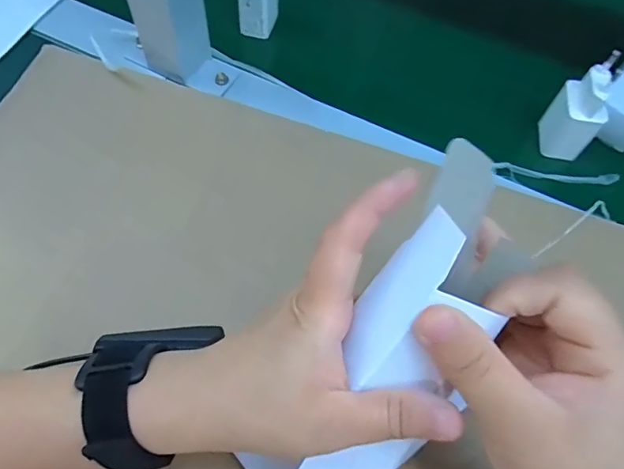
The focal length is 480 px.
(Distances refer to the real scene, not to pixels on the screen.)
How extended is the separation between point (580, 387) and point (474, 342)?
0.128 feet

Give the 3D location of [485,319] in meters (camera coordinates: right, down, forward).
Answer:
(0.063, 0.032, 0.182)

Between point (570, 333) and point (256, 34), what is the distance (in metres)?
0.379

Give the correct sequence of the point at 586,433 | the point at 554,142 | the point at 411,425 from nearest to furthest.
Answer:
the point at 586,433 < the point at 411,425 < the point at 554,142

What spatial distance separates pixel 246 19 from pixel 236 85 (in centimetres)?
7.4

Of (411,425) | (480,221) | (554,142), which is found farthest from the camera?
(554,142)

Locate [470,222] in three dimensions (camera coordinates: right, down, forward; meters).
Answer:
(0.069, -0.005, 0.220)

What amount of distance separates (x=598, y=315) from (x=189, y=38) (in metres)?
0.339

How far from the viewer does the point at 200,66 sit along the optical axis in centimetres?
40.5

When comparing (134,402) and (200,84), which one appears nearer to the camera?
(134,402)

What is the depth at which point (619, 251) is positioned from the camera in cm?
34.4

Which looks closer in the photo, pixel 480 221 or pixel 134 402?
pixel 134 402

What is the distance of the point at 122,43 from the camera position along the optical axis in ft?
1.429

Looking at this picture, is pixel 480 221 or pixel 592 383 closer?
pixel 592 383

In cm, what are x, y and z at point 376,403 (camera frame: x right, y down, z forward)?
(2.5, 6.7, 18.8)

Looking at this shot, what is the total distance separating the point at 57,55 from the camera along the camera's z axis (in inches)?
14.98

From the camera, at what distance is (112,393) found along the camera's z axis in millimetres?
202

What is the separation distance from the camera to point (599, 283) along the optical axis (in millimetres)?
336

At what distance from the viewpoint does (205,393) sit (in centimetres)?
19.3

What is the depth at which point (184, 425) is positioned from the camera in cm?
19.1

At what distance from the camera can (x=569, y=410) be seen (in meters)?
0.167

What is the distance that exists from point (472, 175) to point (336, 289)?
7.5cm

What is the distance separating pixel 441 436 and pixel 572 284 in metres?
0.072
